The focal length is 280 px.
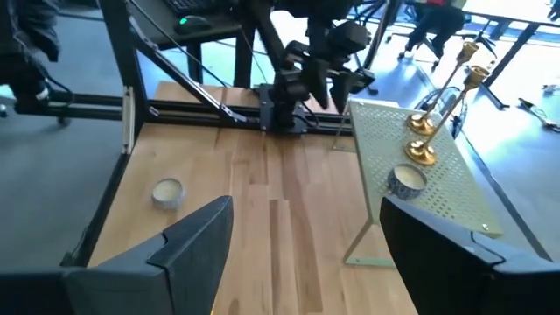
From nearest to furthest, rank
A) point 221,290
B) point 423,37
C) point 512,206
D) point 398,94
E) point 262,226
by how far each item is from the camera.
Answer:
point 221,290 < point 262,226 < point 512,206 < point 398,94 < point 423,37

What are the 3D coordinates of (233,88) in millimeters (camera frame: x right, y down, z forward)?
(-163, -217, 887)

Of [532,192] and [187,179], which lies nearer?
[187,179]

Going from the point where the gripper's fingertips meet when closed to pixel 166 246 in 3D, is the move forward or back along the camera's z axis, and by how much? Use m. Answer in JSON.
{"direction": "back", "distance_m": 0.043}

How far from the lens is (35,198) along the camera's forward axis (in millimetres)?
1441

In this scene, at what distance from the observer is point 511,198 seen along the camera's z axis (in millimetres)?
2018

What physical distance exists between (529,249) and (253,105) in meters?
1.97

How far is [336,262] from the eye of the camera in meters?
0.56

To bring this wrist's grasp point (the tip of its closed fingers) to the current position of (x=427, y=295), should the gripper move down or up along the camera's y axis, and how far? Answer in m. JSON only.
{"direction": "down", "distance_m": 0.020}

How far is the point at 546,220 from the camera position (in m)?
1.92

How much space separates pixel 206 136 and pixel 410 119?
1.639 ft

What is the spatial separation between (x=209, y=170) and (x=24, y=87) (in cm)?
46.0

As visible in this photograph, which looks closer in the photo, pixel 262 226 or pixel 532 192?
pixel 262 226

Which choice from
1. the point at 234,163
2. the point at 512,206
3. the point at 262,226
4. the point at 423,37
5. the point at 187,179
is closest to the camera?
the point at 262,226

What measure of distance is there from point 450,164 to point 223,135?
1.746 ft

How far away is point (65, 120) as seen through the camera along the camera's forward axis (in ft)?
5.95

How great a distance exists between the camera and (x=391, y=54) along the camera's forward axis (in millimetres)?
3250

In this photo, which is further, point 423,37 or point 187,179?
point 423,37

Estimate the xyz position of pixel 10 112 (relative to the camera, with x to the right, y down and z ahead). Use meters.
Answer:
(-1.746, -0.291, 1.790)

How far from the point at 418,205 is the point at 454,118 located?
5.775 ft

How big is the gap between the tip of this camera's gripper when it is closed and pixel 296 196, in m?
0.55

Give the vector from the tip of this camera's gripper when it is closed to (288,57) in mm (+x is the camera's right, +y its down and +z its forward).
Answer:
(-6, -194, 384)

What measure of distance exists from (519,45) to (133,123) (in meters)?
3.57

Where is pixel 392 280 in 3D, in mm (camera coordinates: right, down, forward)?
(209, 239, 552)

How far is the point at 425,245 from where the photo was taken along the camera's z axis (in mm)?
79

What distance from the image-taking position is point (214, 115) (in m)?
0.78

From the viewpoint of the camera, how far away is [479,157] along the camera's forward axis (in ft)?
7.52
